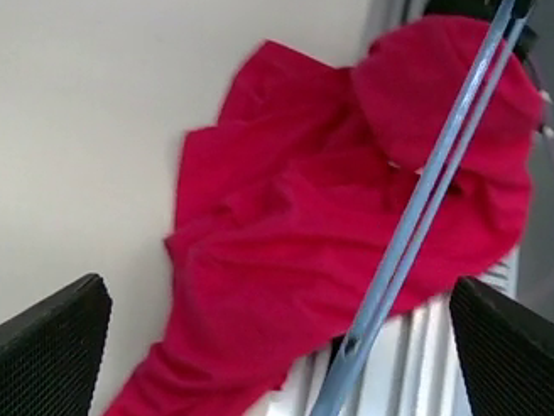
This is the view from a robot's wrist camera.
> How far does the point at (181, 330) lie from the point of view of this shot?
approximately 18.2 inches
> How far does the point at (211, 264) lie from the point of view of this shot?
approximately 18.7 inches
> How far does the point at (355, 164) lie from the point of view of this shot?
approximately 21.3 inches
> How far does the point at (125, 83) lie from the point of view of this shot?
approximately 23.7 inches
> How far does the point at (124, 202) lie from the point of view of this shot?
approximately 21.4 inches
